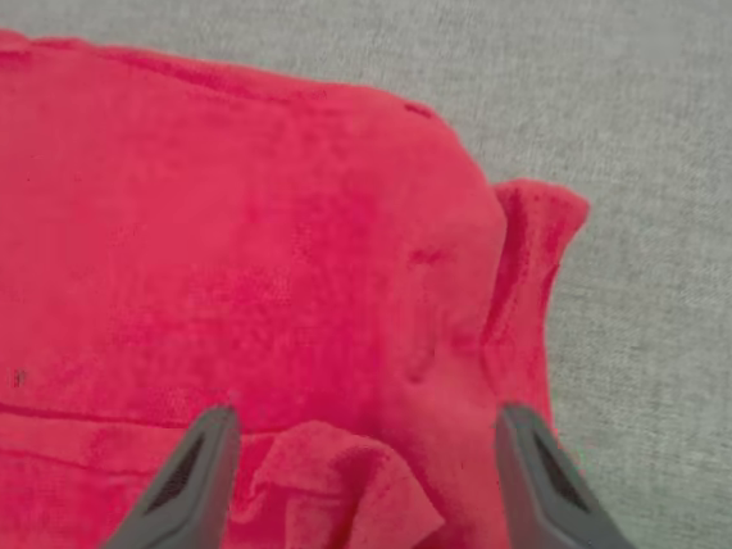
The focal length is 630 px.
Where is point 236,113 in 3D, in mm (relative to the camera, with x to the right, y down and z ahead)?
(-40, -49, 203)

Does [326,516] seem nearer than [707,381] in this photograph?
Yes

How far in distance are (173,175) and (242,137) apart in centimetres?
2.4

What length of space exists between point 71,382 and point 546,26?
18.6cm

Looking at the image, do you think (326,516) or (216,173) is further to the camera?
(216,173)

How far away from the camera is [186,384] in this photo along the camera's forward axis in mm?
165

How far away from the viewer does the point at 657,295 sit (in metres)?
0.171

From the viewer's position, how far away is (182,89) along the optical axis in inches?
8.26

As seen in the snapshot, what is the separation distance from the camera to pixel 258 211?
0.616ft

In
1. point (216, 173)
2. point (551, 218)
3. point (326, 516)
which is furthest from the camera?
point (216, 173)

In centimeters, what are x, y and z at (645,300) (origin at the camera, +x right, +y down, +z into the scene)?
(7.4, 0.7, 17.0)

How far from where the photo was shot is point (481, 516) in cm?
13.0

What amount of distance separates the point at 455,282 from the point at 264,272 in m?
0.059

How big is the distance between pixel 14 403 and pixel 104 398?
26 mm

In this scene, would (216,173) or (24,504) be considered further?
(216,173)

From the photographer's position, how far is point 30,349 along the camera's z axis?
0.177m

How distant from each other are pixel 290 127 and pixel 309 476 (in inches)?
4.38

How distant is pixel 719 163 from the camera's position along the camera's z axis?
0.190 metres

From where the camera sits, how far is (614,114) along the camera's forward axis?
0.659 feet

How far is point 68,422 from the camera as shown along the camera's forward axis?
16.2 centimetres

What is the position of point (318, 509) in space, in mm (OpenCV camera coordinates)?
(-10, 48, 125)

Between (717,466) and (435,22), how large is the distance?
16.4cm

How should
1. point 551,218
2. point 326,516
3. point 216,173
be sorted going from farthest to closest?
point 216,173 → point 551,218 → point 326,516
